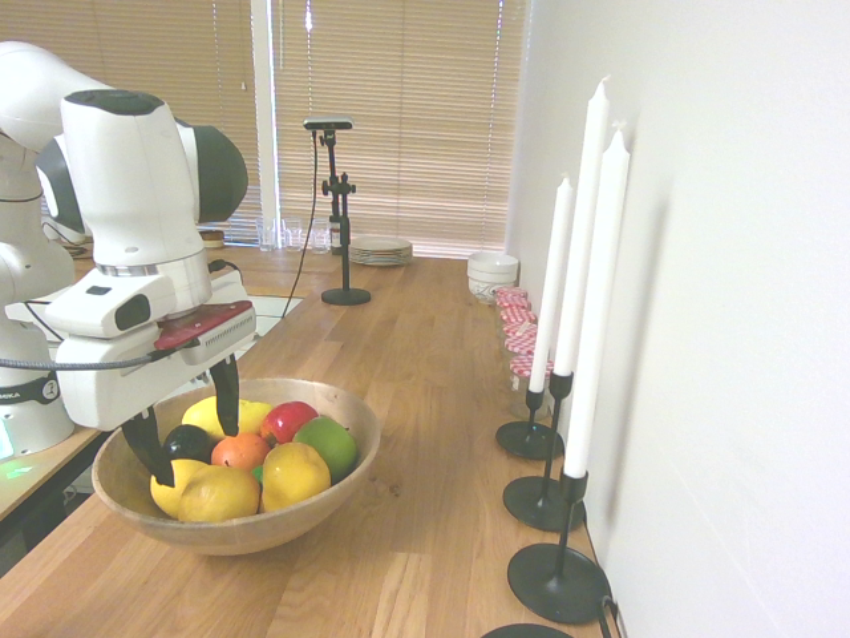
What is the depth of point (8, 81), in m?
0.570
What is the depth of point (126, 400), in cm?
43.8
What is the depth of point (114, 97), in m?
0.395
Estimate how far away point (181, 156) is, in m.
0.431
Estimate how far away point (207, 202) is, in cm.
52.7
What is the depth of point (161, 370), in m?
0.467
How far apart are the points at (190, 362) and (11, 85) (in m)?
0.382
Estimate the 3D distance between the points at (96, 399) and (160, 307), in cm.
8.6
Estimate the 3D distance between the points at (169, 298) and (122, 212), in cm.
7.6
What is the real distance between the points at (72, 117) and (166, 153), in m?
0.066
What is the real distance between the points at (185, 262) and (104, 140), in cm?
10.8
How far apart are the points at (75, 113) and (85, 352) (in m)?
0.179
